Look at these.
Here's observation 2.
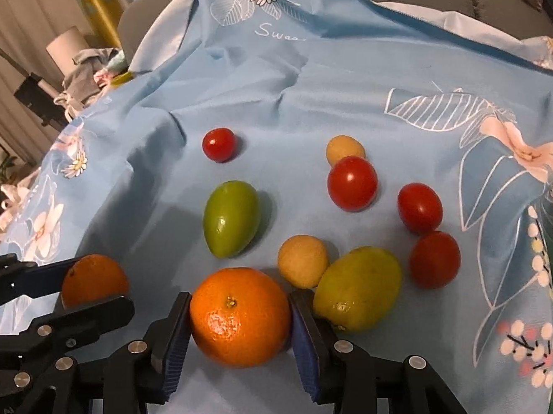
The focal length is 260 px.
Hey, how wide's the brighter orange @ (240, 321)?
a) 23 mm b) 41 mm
b) 41 mm
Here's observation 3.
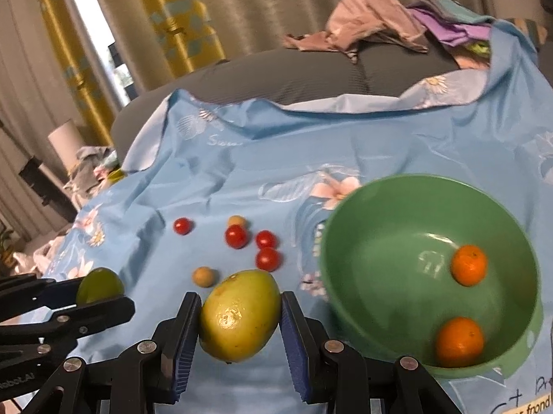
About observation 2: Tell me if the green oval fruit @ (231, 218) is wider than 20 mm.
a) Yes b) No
a) Yes
